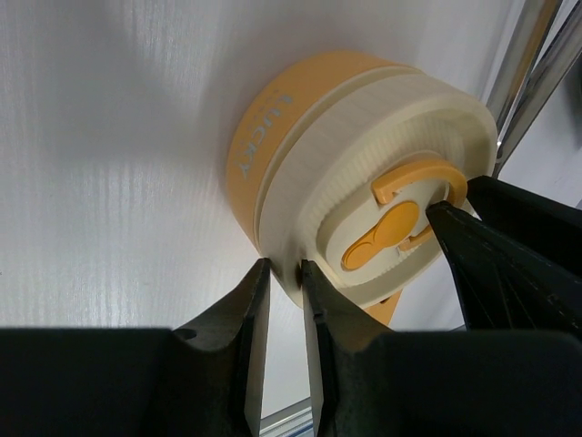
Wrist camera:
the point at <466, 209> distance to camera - 18cm
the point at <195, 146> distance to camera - 16cm
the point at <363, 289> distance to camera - 18cm
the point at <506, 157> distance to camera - 28cm
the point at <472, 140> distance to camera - 16cm
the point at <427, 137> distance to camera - 14cm
